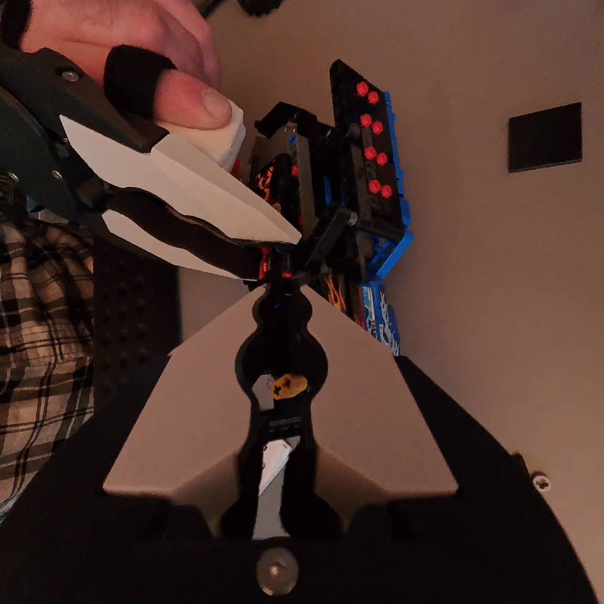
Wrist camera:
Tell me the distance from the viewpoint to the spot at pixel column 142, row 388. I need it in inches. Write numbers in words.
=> Three inches.
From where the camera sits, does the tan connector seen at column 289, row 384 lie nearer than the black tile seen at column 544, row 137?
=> Yes.
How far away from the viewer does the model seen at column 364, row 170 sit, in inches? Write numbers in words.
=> Six inches.
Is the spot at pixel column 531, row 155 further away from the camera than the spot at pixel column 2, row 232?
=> No.
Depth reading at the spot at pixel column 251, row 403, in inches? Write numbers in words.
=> Three inches.
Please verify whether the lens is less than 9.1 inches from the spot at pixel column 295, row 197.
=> Yes.
